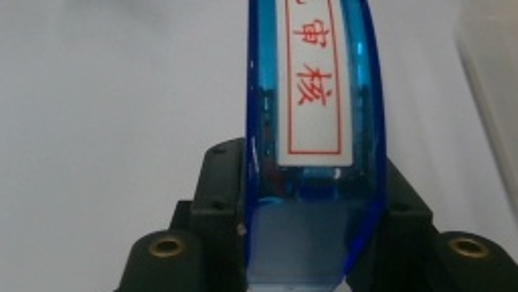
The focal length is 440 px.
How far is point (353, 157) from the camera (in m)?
0.070
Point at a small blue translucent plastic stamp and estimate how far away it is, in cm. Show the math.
Position in the image: (316, 130)
Edge pixels: (247, 125), (383, 125)
Span in pixels = 383 − 247 = 136 px
Real span ≈ 2.2 cm
Distance = focal length × real span / span in pixels = 440 × 2.2 / 136 = 7.1 cm
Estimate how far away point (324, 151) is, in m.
0.069
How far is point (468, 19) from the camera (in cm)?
22.9
